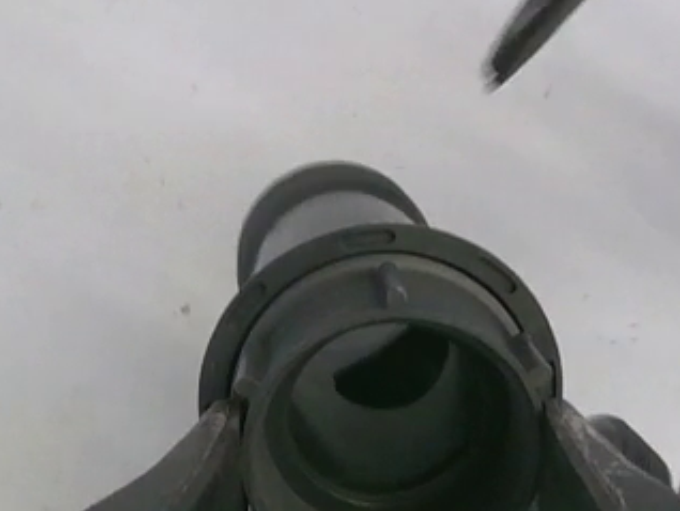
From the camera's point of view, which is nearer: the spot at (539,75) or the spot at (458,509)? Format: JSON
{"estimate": "spot at (458,509)"}

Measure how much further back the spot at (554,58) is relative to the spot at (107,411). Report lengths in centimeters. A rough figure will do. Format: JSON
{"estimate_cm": 17}

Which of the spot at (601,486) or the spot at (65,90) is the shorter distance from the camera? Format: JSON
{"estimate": "spot at (601,486)"}

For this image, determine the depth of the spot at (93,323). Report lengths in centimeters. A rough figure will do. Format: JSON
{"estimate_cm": 38}

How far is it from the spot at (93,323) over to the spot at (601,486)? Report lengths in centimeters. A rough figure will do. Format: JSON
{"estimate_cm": 31}

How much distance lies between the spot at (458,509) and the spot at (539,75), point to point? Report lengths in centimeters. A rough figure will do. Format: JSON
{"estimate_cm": 42}

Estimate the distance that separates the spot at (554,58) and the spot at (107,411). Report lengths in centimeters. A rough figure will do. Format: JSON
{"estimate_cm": 35}

